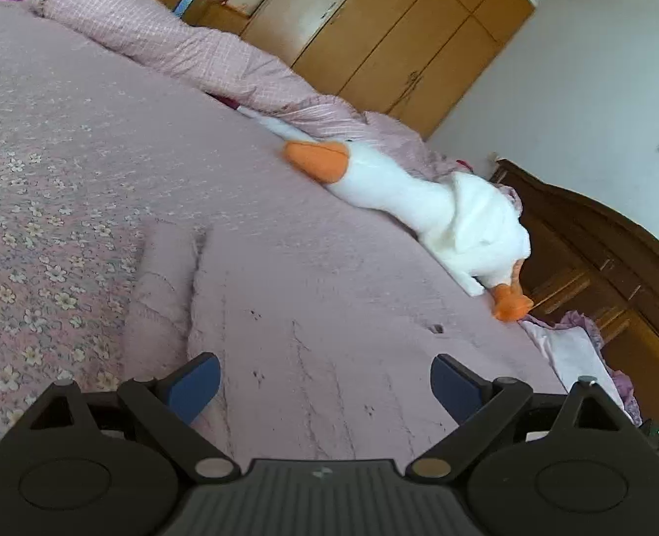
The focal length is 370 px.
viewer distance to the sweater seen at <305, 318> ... 28 cm.
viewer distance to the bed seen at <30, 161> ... 19 cm.
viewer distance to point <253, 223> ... 37 cm.
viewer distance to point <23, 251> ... 15 cm.
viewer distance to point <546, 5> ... 213 cm.
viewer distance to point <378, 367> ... 30 cm.
